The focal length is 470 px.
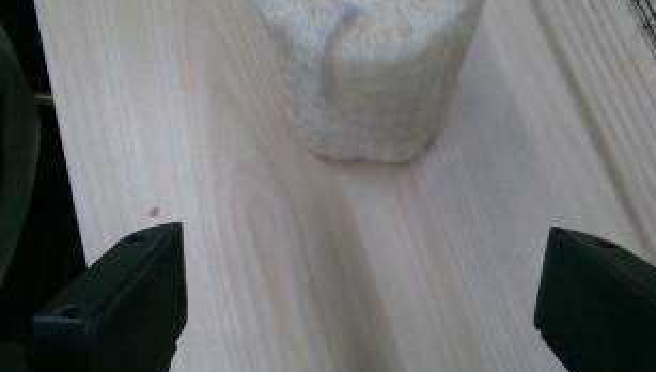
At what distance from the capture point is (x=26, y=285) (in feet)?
0.848

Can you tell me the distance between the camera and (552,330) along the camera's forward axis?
93 mm

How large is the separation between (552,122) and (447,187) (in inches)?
1.98

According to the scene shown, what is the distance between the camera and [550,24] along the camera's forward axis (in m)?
0.201

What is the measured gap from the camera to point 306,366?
0.556ft

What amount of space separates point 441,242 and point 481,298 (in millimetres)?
25

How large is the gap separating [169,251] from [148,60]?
14.2 cm

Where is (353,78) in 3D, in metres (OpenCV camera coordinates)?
(0.006, -0.026, 0.114)

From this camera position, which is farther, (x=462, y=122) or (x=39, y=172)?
(x=39, y=172)

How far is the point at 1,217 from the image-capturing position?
0.253 metres

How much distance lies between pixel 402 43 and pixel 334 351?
11.4 cm

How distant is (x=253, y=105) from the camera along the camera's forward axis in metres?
0.197

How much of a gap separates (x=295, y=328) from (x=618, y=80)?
0.164 meters

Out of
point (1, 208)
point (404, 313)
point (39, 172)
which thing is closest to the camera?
point (404, 313)

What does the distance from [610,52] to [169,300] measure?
19.9 centimetres

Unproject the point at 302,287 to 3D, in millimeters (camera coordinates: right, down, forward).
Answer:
(-10, 39, 177)

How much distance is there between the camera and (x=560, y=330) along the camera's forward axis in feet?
0.298

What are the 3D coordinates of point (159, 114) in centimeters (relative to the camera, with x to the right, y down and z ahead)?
(-7.2, -3.0, 19.7)

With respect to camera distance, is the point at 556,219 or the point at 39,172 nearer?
the point at 556,219

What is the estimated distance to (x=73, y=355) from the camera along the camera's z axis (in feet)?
0.199

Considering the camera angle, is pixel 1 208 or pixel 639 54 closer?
pixel 639 54

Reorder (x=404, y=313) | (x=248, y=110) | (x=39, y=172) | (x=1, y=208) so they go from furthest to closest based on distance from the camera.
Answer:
(x=39, y=172)
(x=1, y=208)
(x=248, y=110)
(x=404, y=313)

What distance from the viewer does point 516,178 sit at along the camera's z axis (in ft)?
0.608
